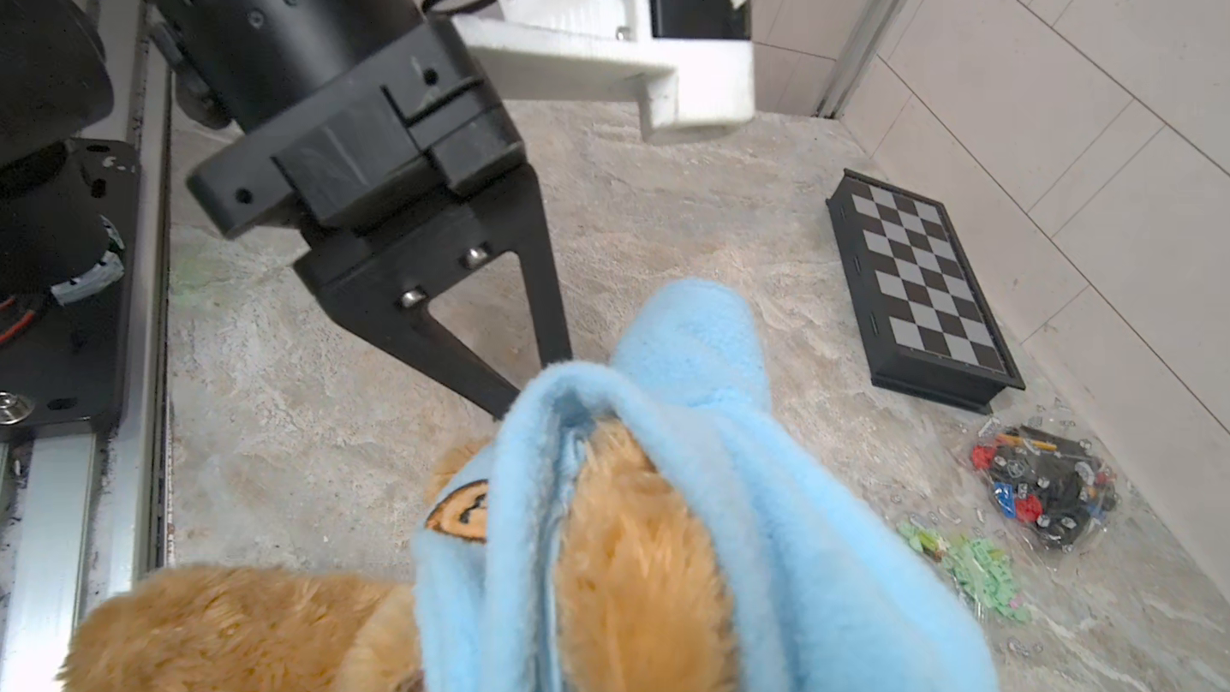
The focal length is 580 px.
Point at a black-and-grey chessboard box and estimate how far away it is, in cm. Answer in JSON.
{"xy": [937, 353], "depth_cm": 47.8}
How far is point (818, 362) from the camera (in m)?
0.482
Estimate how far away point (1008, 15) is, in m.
0.610
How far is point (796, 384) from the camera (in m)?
0.458
